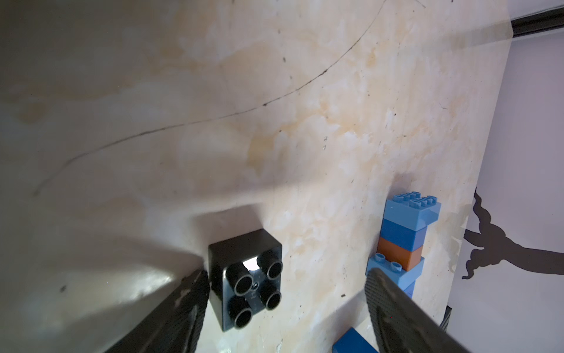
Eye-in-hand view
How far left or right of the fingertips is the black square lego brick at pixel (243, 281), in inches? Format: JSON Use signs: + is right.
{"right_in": -0.7}
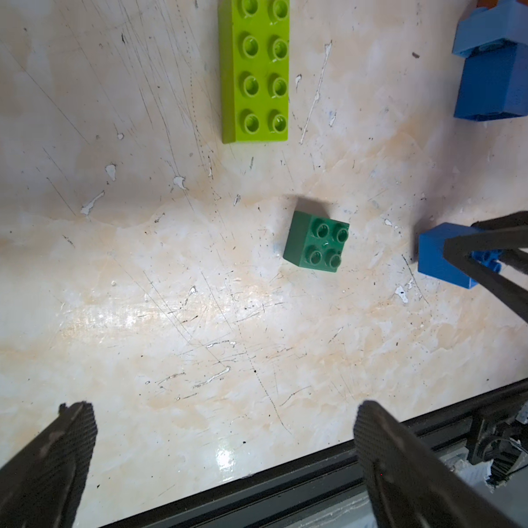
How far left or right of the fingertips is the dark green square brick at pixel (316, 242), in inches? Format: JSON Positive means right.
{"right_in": 2.4}
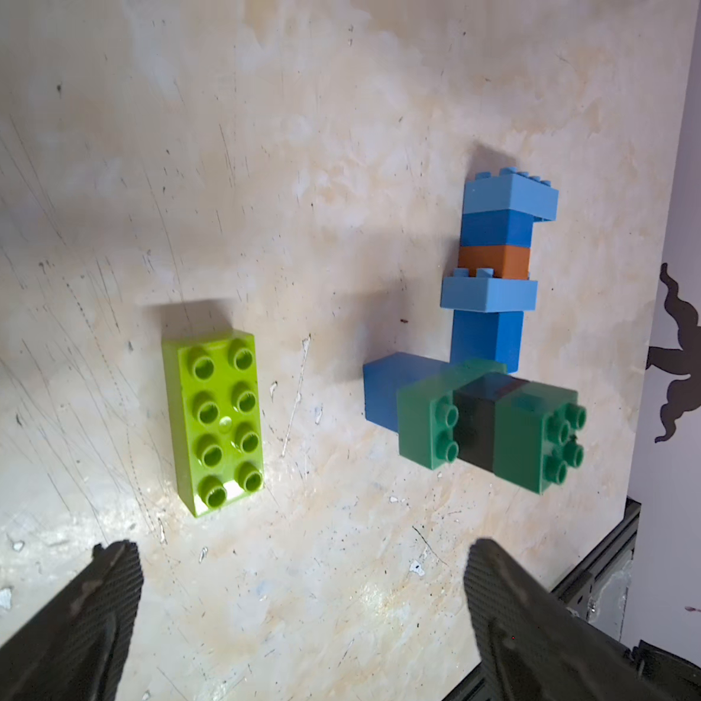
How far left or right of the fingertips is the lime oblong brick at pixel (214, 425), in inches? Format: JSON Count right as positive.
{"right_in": -1.2}
